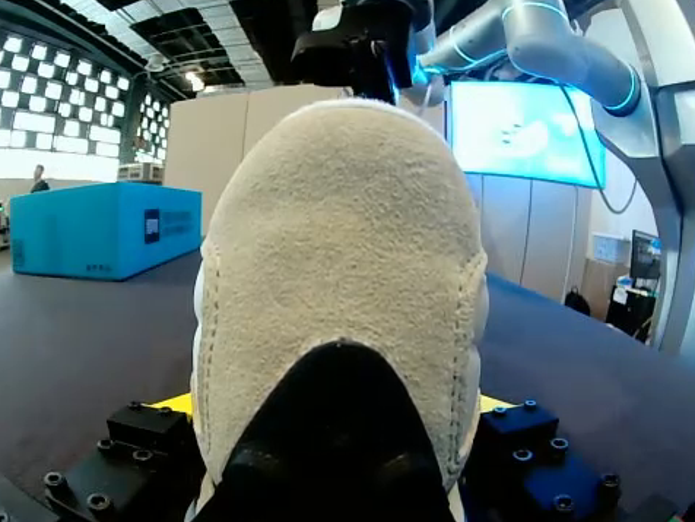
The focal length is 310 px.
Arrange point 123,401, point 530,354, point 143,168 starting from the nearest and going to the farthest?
point 123,401
point 530,354
point 143,168

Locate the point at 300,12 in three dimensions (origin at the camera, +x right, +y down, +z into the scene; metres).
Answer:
(-0.669, -3.801, 3.546)

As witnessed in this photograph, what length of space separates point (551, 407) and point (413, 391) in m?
0.162

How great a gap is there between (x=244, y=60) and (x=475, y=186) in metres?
4.482

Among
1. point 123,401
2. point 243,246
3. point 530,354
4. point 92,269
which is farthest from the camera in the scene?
point 92,269

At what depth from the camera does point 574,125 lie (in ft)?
4.622

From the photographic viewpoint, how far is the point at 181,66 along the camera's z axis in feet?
14.033

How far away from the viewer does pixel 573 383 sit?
16.9cm

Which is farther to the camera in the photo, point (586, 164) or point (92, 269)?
point (586, 164)

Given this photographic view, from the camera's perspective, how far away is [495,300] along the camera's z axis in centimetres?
38.8

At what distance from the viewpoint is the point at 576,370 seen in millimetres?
188

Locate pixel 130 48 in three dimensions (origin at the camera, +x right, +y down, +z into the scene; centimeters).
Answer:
(-363.9, -370.1, 334.7)

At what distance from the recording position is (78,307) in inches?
9.25

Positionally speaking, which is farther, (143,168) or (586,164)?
(143,168)

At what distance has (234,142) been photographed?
231.3 centimetres

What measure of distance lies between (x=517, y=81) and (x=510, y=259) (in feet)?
4.574

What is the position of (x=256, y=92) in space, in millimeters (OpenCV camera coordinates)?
(-742, -1406, 2221)

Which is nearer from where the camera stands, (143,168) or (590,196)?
(590,196)

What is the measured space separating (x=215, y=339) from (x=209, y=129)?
277.1 centimetres

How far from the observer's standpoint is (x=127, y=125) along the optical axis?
442.2 centimetres

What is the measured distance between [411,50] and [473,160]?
1.790 metres

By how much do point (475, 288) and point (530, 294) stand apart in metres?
0.463

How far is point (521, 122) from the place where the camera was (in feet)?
5.210
